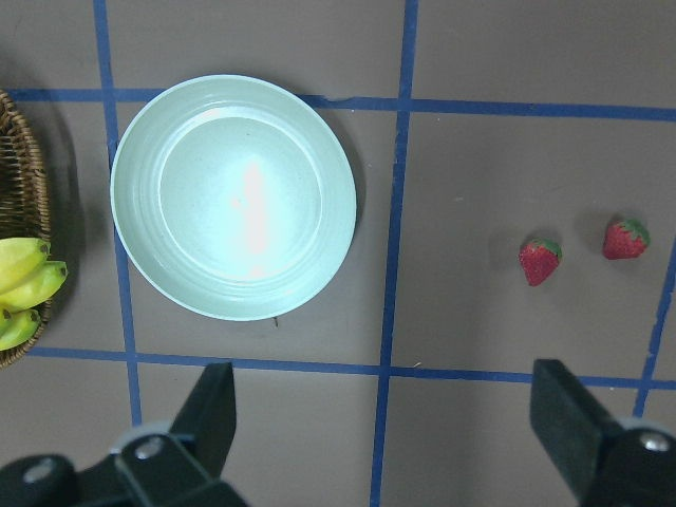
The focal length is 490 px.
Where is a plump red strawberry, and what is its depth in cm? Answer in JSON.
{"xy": [541, 254], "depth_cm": 39.5}
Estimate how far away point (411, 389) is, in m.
0.464
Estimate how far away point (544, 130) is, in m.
0.393
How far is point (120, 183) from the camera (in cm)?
39.7
